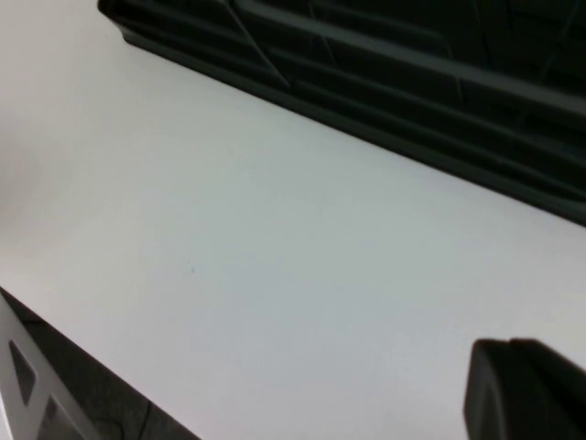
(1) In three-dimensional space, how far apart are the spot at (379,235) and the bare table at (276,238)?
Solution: Roughly 2.7 in.
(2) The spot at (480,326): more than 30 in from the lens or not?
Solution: No.
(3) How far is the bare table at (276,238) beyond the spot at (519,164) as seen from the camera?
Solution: Roughly 2.6 in.
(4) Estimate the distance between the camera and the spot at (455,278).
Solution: Roughly 12.8 in.
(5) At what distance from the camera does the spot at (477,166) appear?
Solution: Roughly 12.8 in.
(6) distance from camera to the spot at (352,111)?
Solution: Roughly 13.9 in.
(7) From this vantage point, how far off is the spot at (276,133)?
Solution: Roughly 15.1 in.
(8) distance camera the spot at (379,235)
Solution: Roughly 13.6 in.
